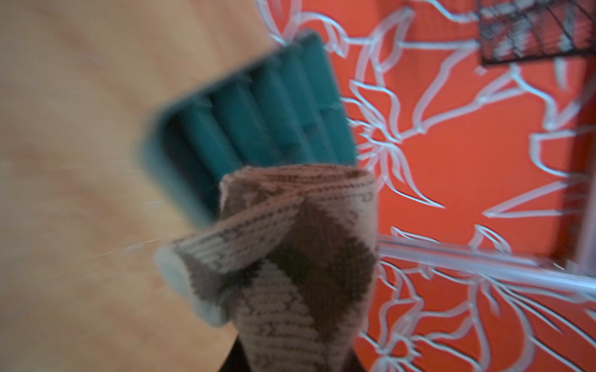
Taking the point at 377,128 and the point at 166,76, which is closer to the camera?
the point at 166,76

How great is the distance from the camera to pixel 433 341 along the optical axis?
358 millimetres

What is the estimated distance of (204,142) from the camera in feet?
0.70

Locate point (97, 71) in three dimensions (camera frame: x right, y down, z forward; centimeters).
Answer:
(-17.8, -9.4, 19.1)

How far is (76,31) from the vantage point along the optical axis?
0.18 metres

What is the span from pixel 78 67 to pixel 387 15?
14.18 inches

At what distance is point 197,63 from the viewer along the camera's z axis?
26.2 centimetres

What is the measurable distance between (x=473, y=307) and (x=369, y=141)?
0.33 m

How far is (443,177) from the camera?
14.75 inches

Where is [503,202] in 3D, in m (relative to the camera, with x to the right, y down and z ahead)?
(0.348, 0.034, 0.344)

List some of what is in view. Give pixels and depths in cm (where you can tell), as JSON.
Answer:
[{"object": "rolled beige argyle sock", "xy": [300, 257]}, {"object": "green tray", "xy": [245, 129], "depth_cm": 25.8}]

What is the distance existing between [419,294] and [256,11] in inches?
22.66

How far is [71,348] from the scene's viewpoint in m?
0.17

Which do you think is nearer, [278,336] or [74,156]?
[278,336]

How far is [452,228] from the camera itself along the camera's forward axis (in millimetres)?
421

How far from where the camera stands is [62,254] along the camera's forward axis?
17.0 centimetres

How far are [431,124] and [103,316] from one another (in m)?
0.47

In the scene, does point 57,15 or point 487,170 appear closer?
point 57,15
